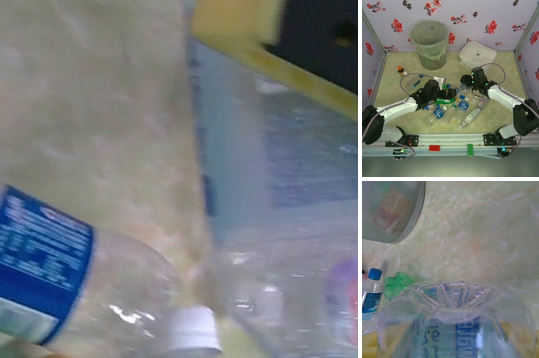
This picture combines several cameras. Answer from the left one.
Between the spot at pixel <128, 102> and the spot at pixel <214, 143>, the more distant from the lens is the spot at pixel <128, 102>.
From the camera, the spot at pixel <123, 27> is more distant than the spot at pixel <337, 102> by 8.8 inches.
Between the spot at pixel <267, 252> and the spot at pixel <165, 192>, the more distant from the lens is the spot at pixel <165, 192>.
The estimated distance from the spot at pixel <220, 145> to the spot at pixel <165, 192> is 6.4 inches.
